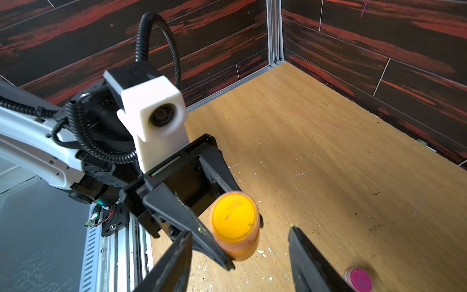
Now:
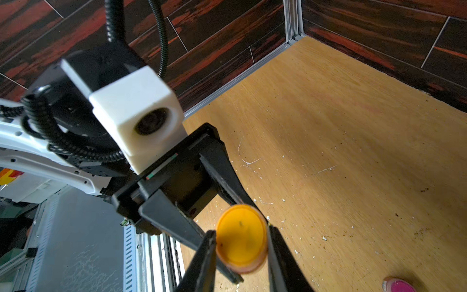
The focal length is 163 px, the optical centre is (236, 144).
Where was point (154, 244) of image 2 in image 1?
[121, 247]
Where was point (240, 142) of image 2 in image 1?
[222, 147]
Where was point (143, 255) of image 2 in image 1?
[107, 260]
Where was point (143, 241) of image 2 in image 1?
[108, 244]
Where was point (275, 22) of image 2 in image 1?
[260, 47]
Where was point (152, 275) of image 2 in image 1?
[116, 281]
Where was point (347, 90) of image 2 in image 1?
[318, 108]
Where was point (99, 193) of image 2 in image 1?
[69, 187]
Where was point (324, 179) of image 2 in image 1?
[297, 183]
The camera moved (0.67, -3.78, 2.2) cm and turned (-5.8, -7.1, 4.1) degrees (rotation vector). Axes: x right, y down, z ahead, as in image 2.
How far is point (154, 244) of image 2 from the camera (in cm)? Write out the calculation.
Same point in image 1: (121, 247)
Lens distortion: small, but non-square pixels can throw off triangulation
Depth ≈ 45.2 cm
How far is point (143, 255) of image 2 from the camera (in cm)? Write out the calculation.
Same point in image 1: (107, 260)
Lens distortion: small, but non-square pixels can throw off triangulation
Depth ≈ 44.8 cm
